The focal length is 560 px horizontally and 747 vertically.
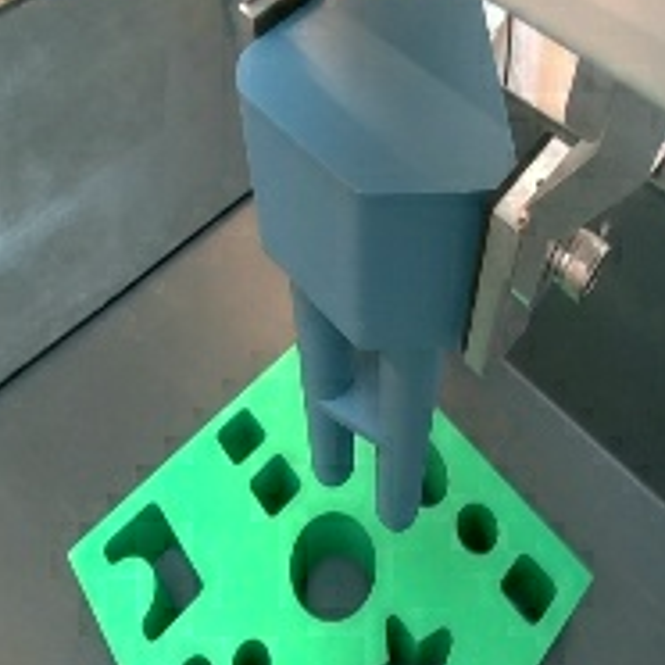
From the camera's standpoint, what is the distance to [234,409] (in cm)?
40.0

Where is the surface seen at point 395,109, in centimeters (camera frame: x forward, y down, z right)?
(13.1, -3.9, 1.5)

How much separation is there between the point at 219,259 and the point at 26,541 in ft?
0.81

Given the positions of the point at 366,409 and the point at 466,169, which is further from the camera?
the point at 366,409

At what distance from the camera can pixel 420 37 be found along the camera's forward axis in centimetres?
14.2

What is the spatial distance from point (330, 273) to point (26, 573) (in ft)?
1.20

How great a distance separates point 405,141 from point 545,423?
358mm

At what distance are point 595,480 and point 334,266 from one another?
1.142 feet

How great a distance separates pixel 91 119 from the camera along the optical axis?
1.689ft

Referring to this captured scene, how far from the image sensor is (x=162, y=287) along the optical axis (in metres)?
0.54

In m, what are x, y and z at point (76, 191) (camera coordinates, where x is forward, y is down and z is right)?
(0.511, -0.095, -0.230)

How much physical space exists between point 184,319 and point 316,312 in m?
0.36

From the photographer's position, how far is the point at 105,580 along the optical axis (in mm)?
342

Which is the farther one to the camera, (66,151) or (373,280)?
(66,151)

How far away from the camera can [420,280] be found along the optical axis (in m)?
0.13

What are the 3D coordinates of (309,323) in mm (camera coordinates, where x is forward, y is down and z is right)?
(181, -2, -7)

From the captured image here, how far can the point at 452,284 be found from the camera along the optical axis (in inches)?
5.27

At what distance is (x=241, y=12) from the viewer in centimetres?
14.3

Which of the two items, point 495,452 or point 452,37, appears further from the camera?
point 495,452

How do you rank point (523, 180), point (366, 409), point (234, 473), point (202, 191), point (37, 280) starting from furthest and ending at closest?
1. point (202, 191)
2. point (37, 280)
3. point (234, 473)
4. point (366, 409)
5. point (523, 180)

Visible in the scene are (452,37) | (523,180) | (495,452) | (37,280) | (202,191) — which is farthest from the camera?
(202,191)

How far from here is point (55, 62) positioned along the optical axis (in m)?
0.49

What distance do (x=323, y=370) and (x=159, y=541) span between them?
249mm
